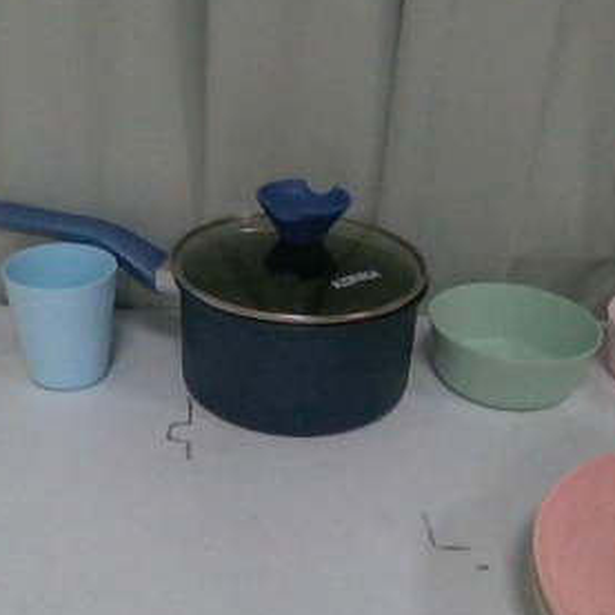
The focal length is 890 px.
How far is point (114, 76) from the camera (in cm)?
60.1
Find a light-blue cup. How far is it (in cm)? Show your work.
Location: (56, 283)
Endpoints: (59, 243), (59, 389)
Apparent size = 389 - 243 = 146 px
True size ~ 10.4 cm
Distance from the camera = focal length * true size / apparent size = 890 * 10.4 / 146 = 63.4 cm
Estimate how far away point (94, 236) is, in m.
0.63
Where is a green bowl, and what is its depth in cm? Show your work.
Location: (529, 369)
Endpoints: (434, 347), (598, 347)
Apparent size = 598 - 434 = 164 px
True size ~ 11.2 cm
Distance from the camera = focal length * true size / apparent size = 890 * 11.2 / 164 = 60.8 cm
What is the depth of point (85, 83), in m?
0.60
